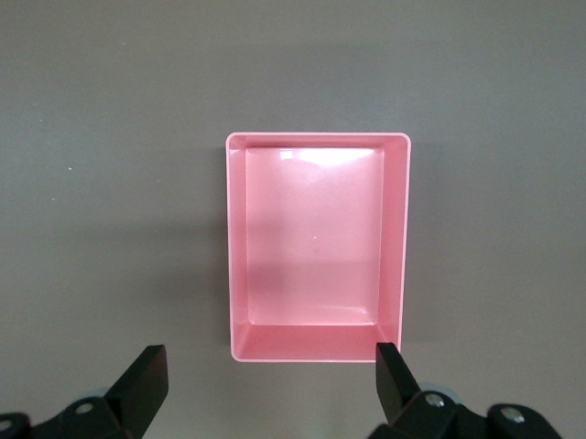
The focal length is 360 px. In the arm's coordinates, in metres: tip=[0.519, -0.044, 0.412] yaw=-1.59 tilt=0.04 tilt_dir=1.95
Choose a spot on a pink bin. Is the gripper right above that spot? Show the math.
Pink bin: pixel (318, 198)
Spot straight below the gripper: (294, 224)
Gap right in the picture ~ 0.038 m
Gap up in the picture ~ 0.041 m
Picture right, in the arm's axes = (cos(yaw), sin(yaw)) = (cos(-1.59), sin(-1.59)) = (-0.019, -1.000)
Picture up, in the arm's axes = (-sin(yaw), cos(yaw)) = (1.000, -0.019)
Move = gap right * picture right + gap up * picture up = 0.038 * (-0.019, -1.000) + 0.041 * (1.000, -0.019) = (0.040, -0.039) m
New position = tip + move = (0.519, -0.044) + (0.040, -0.039) = (0.559, -0.083) m
Length of the move = sqrt(0.040**2 + (-0.039)**2) = 0.056 m
Lined up (within 0.02 m)? 0.056 >= 0.02, so no
